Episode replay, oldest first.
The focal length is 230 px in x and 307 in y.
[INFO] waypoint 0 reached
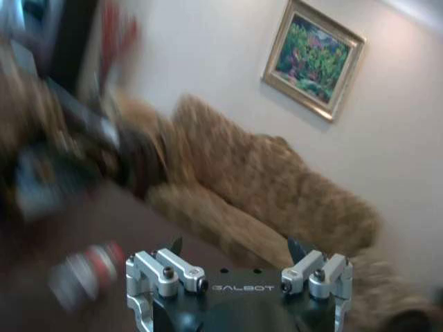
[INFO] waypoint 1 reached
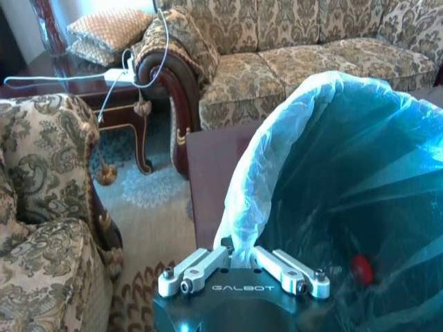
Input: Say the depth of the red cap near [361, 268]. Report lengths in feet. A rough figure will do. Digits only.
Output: 1
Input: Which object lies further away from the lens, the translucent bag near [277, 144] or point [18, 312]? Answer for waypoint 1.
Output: point [18, 312]
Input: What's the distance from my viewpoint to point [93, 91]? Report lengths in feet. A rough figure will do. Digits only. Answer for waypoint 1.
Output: 4
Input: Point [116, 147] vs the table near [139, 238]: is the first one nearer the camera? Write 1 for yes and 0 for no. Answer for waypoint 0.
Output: 0
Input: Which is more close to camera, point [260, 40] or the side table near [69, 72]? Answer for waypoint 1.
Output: side table near [69, 72]
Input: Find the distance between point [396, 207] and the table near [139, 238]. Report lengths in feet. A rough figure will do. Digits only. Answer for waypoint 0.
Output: 8
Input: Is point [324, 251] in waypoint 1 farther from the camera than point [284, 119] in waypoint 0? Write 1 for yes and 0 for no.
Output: 0
